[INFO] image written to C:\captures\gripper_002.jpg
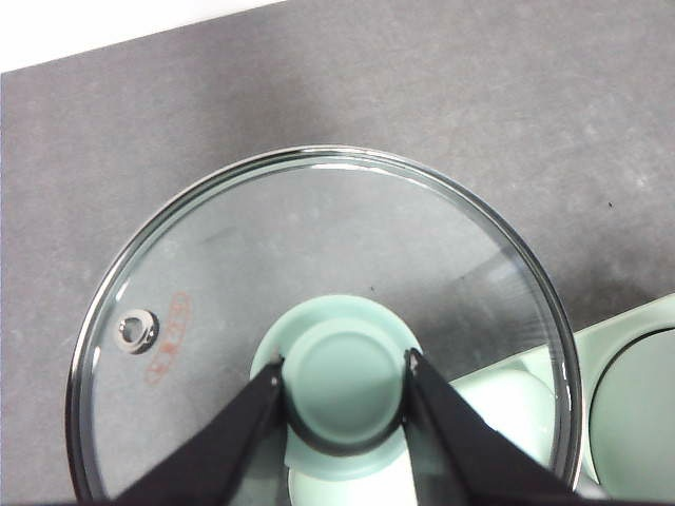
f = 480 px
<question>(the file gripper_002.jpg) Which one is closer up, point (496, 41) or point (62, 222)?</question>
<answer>point (62, 222)</answer>
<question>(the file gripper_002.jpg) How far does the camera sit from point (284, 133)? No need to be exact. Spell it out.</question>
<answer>four hundred nineteen millimetres</answer>
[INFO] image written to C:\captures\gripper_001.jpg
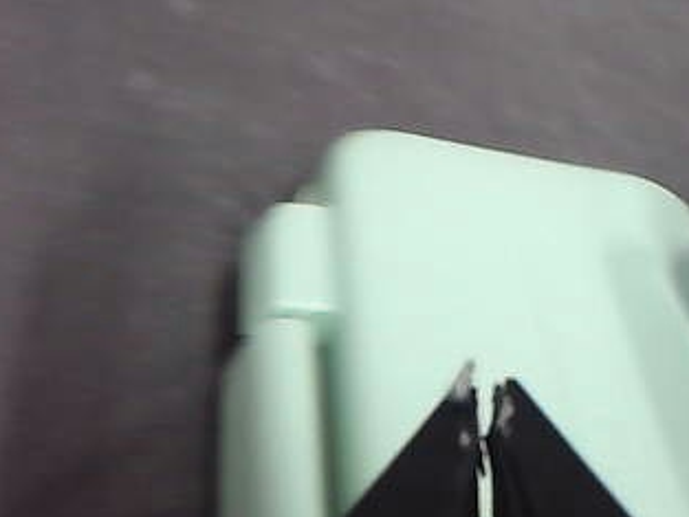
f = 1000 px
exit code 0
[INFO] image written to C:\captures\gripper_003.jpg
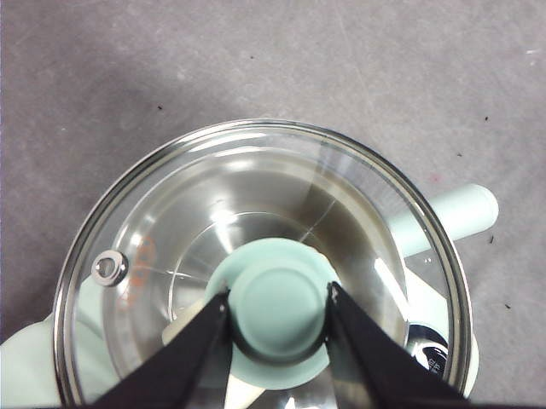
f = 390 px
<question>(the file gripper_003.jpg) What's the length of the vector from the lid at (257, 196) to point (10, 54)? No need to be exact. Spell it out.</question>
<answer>three hundred thirty-five millimetres</answer>
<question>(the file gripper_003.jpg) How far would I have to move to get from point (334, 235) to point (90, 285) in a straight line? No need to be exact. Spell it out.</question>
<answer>one hundred three millimetres</answer>
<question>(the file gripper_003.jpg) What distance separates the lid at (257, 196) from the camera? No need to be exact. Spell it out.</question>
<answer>one hundred seventy-five millimetres</answer>
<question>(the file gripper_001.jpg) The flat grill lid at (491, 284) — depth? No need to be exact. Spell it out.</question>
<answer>three hundred forty-three millimetres</answer>
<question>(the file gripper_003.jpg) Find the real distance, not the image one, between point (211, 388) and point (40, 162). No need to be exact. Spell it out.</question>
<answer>three hundred twenty-four millimetres</answer>
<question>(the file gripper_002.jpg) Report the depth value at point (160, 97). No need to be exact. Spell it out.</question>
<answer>four hundred twenty-one millimetres</answer>
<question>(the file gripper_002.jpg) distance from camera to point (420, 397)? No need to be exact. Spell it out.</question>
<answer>ninety-seven millimetres</answer>
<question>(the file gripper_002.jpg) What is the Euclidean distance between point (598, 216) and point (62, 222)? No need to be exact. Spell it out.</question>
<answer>four hundred forty-five millimetres</answer>
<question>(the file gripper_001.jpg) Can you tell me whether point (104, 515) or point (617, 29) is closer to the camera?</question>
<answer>point (104, 515)</answer>
